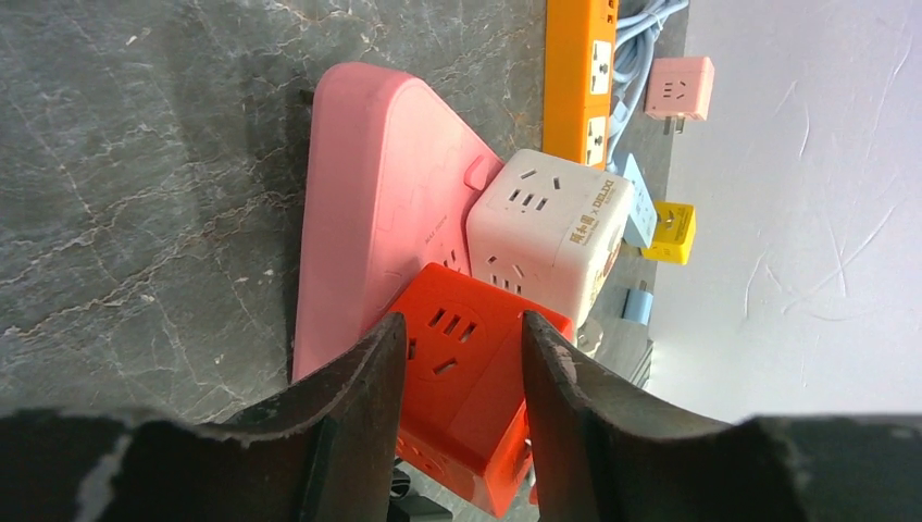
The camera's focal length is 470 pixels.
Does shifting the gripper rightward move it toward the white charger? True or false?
true
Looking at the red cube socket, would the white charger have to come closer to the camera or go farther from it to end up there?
closer
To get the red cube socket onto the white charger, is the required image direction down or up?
up
